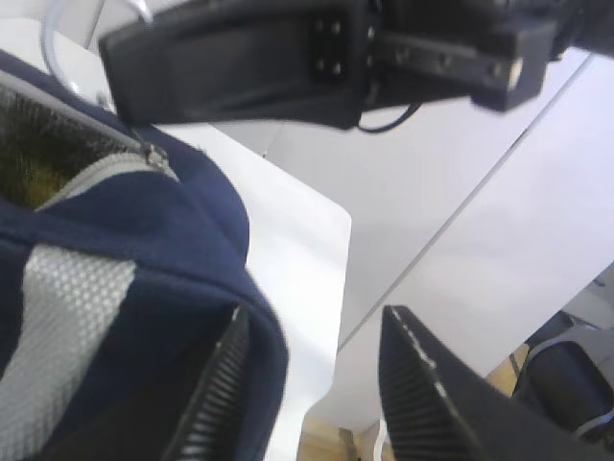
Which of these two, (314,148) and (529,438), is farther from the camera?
(314,148)

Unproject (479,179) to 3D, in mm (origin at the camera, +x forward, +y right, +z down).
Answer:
(987, 358, -75)

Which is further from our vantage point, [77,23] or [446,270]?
[446,270]

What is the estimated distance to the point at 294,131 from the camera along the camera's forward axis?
0.959 meters

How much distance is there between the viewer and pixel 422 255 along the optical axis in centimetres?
109.8

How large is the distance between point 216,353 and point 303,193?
0.706 meters

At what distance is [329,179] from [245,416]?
0.903 meters

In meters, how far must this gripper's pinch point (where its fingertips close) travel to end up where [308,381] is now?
0.356

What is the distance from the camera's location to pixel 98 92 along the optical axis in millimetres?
671

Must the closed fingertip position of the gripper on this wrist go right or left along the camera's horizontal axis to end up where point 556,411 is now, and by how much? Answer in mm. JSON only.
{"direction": "right", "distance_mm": 223}

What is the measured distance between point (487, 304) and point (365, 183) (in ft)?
1.529

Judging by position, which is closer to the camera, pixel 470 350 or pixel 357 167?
pixel 357 167

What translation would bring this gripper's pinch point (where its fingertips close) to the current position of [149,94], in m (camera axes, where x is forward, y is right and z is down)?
(0.040, -0.056, -0.072)

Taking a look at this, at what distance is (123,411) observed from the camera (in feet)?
0.240

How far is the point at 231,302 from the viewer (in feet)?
0.359

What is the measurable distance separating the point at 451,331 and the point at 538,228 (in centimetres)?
36.2

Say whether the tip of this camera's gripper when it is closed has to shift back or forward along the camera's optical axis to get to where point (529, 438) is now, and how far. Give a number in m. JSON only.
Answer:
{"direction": "back", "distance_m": 0.055}

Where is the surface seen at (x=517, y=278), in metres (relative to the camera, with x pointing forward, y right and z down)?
(1.120, 0.495, 0.149)

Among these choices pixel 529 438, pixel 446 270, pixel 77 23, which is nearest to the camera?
pixel 529 438

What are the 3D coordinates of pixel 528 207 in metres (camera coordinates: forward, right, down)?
(1.015, 0.471, -0.015)

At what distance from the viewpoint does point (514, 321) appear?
1204mm

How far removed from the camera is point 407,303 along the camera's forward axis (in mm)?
1179

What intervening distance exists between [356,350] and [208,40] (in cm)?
120.6

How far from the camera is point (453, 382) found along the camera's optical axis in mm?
81

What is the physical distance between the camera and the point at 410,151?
0.961m

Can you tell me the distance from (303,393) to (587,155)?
803mm

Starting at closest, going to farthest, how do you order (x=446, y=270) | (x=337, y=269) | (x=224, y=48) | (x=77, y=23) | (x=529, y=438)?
1. (x=529, y=438)
2. (x=224, y=48)
3. (x=337, y=269)
4. (x=77, y=23)
5. (x=446, y=270)
